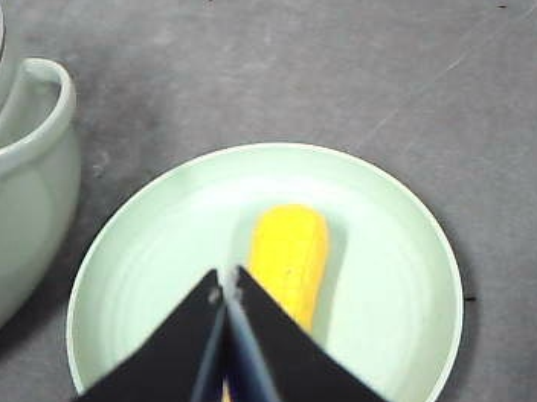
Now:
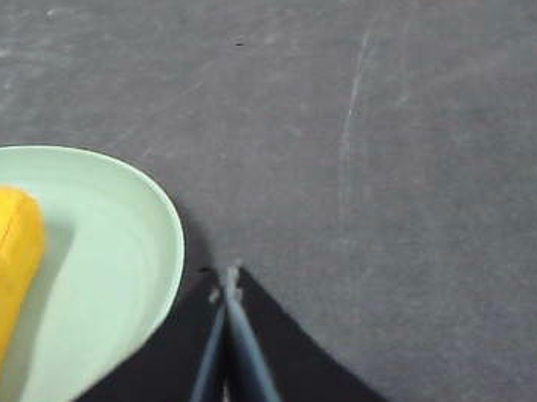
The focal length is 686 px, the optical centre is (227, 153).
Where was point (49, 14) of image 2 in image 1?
out of view
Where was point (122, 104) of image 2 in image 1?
[381, 79]
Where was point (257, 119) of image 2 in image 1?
[521, 118]
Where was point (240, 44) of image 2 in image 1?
[503, 7]
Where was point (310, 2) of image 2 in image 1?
out of view
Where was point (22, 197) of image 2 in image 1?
[315, 218]
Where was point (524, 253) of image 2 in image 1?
out of view
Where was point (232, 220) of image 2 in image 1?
[496, 244]
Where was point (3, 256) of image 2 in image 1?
[307, 281]
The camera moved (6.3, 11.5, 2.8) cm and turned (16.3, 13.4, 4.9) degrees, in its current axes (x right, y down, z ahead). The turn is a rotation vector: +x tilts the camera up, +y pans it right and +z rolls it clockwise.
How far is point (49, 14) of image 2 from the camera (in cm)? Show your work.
In image 1: out of view, so can't triangulate
Depth ~ 60.8 cm
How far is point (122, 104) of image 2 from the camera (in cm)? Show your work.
In image 1: (381, 79)
Lens distortion: small
With the camera's turn undone = (381, 79) rotated by (-16.3, -13.4, -4.9) degrees = (219, 270)
Shift in y = 270 - 104 = 166 px
Pixels from centre = 270 - 153 = 117 px
Depth = (focal length * move down - pixels from centre * move ahead) / shift = (686 * 11.5 - 117 * 2.8) / 166 = (7889 - 327.6) / 166 = 7561.4 / 166 = 45.6 cm
